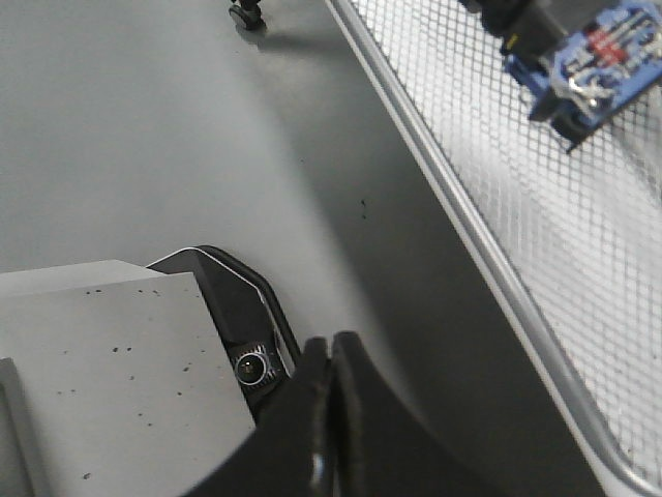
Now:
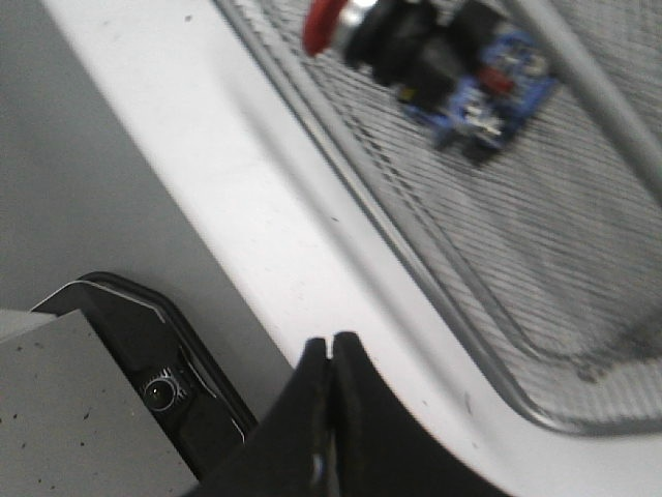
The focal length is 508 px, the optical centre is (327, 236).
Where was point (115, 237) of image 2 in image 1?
[230, 216]
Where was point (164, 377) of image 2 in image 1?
[258, 353]
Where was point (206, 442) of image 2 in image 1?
hidden
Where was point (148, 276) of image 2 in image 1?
[253, 258]
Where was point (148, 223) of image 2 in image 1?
[262, 207]
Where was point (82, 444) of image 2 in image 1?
[179, 394]
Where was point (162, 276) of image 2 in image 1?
[266, 261]
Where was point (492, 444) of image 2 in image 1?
out of view
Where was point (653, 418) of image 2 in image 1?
out of view
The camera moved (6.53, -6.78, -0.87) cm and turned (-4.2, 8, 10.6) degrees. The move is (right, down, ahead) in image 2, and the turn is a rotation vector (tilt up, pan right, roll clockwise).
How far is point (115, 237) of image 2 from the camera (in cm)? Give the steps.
Same point in image 1: (230, 216)
Lens distortion: small
Without the rotation = (230, 216) rotated by (4.2, -8, -10.6) degrees = (148, 203)
Shift in y = 203 − 237 = -34 px
Pixels from centre = 203 − 236 = -33 px
Depth = (focal length × move down − pixels from centre × move ahead) / shift = (508 × (-6.78) − (-33) × (-0.87)) / (-34) = (-3444.24 − 28.71) / (-34) = -3472.95 / (-34) = 102.1 cm
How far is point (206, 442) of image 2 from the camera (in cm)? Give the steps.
Same point in image 1: hidden, so can't triangulate
Depth ≈ 82.5 cm
